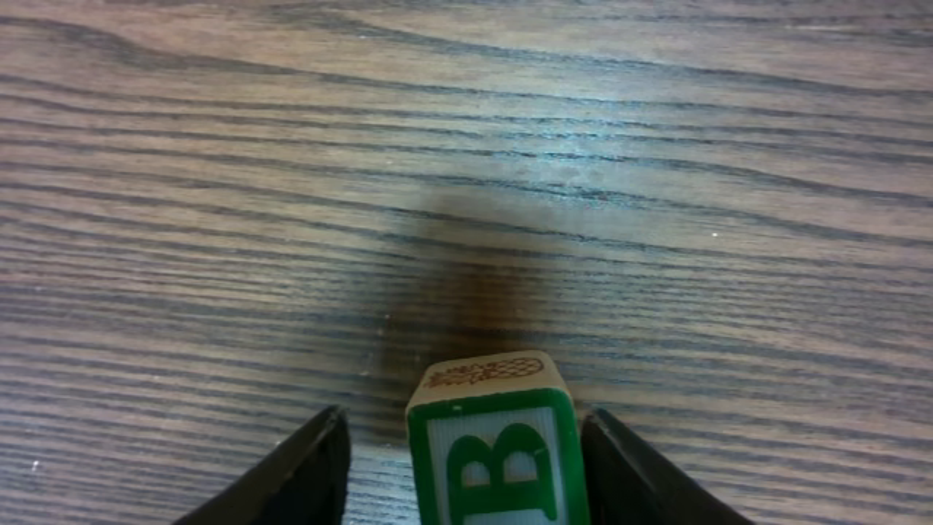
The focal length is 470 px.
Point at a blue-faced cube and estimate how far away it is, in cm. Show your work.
Pixel: (497, 458)
Opposite edges: (412, 455), (577, 434)
Size in pixels = √((577 − 412)² + (455 − 434)²) = 166 px
Actual size ≈ 2.8 cm
Depth = focal length × actual size / size in pixels = 470 × 2.8 / 166 = 7.9 cm
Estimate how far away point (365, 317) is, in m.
0.114
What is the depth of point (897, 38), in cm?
10.5
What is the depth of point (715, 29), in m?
0.107
